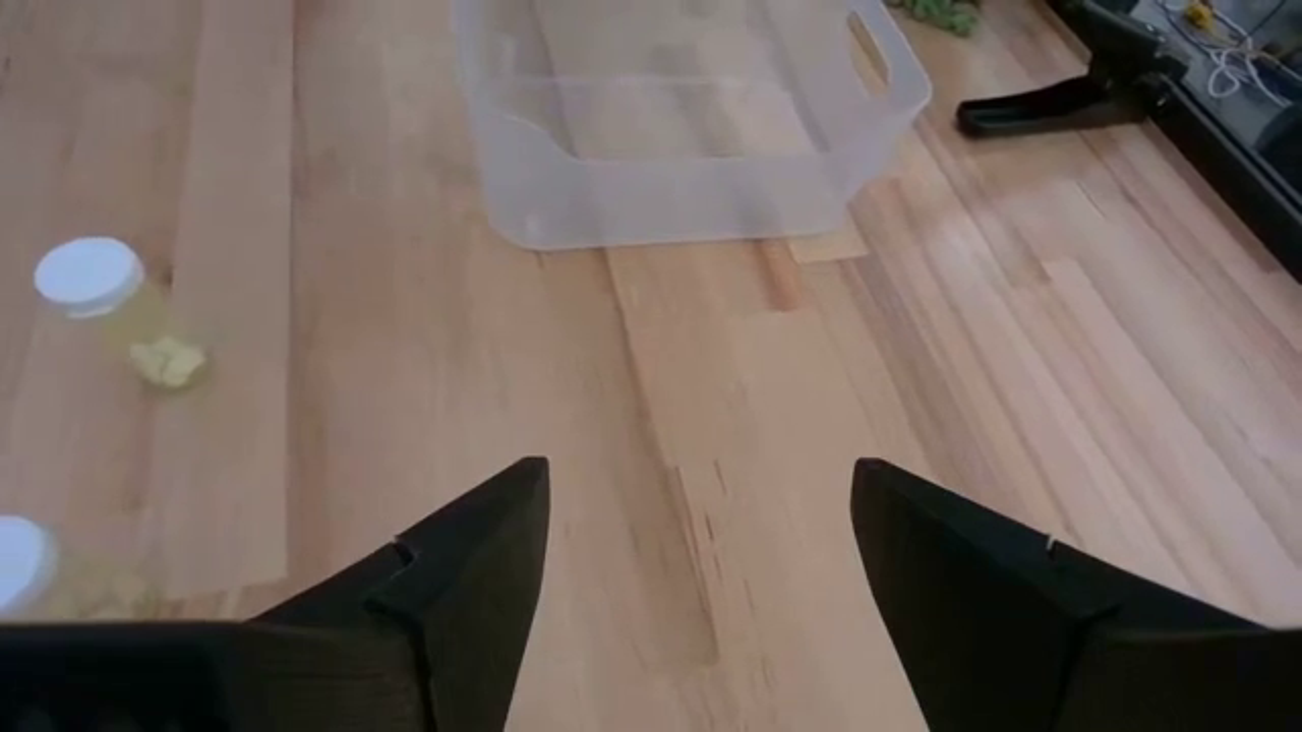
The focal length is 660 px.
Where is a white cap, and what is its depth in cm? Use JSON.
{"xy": [88, 271], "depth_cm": 20.5}
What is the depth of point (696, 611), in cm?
23.6
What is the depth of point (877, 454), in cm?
27.8
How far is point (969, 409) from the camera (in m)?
0.30
